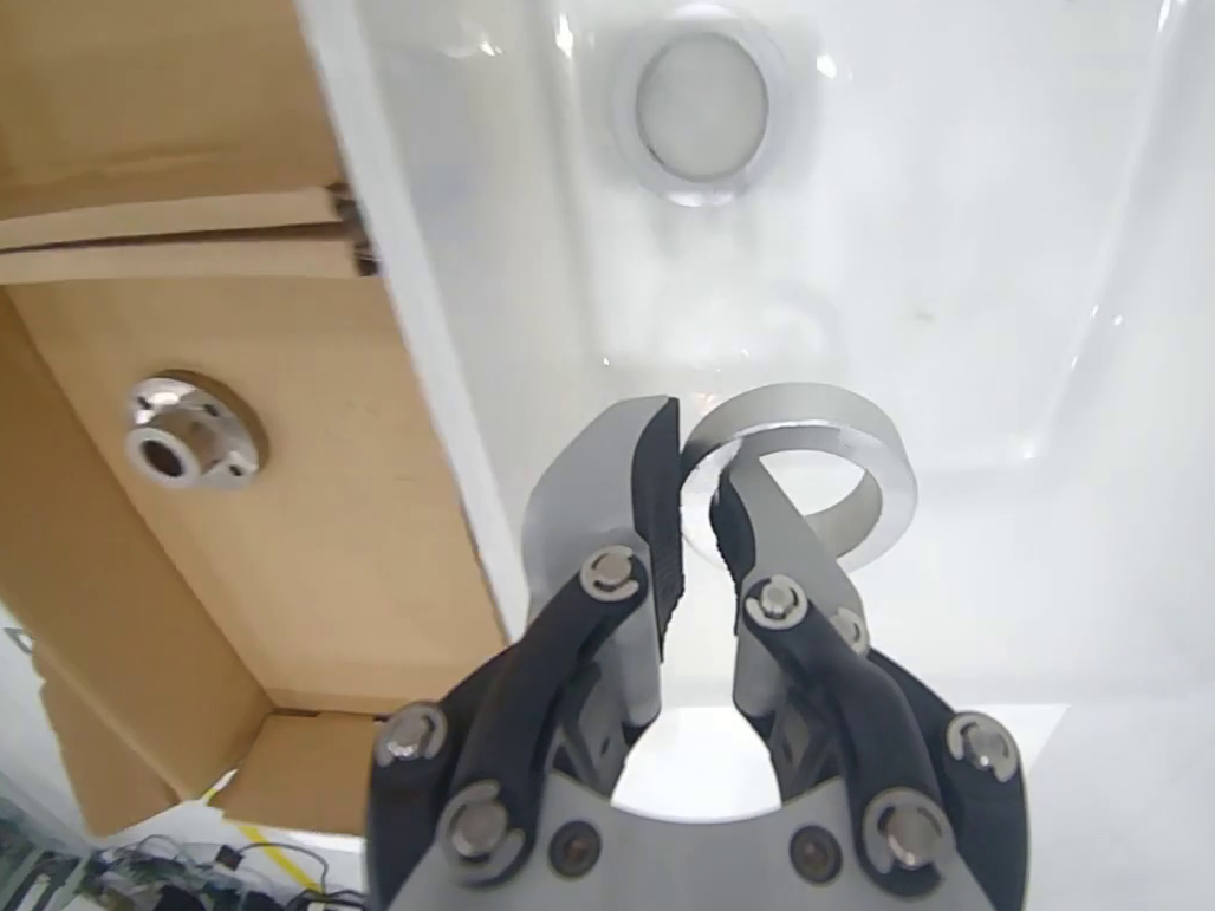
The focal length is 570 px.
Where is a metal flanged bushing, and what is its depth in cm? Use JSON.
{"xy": [189, 433], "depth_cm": 21.6}
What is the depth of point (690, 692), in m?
0.165
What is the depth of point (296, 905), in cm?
243.1
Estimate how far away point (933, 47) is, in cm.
15.0
